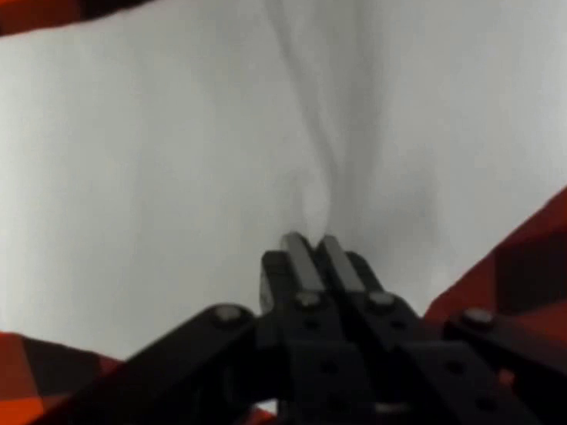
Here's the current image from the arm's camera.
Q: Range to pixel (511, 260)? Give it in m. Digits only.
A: 0.306
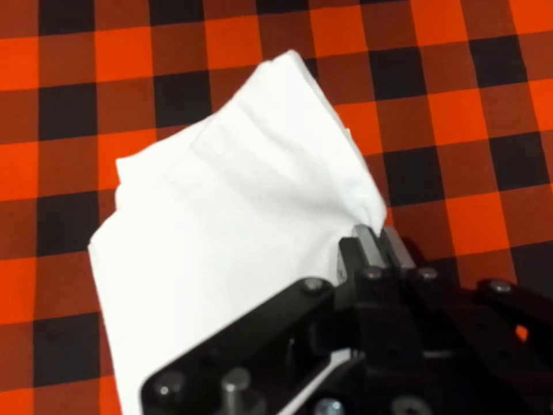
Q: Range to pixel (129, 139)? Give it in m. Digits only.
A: 0.312
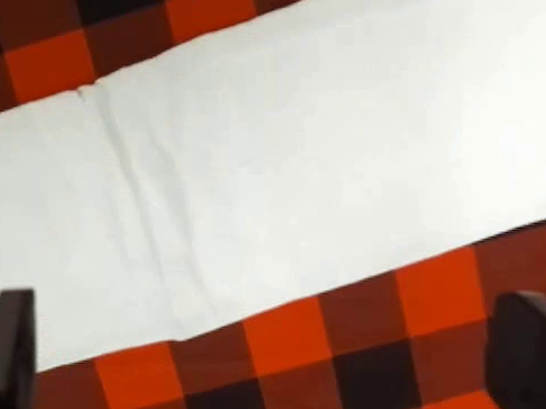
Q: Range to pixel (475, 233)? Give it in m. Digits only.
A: 0.453
